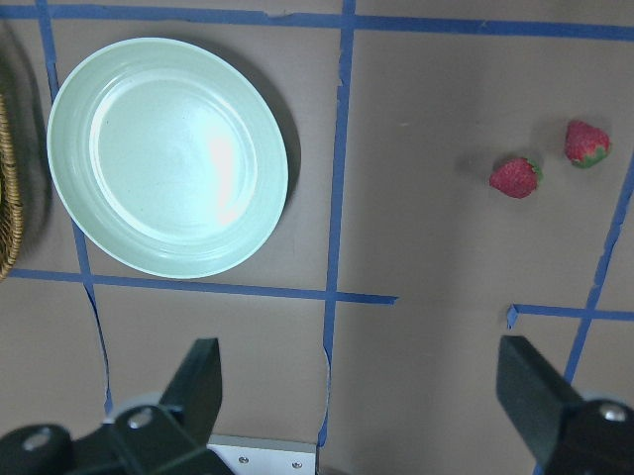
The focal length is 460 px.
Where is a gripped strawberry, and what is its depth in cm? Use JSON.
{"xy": [516, 178], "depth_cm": 35.2}
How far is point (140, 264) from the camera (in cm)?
40.8
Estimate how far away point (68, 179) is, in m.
0.385
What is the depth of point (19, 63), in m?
0.372
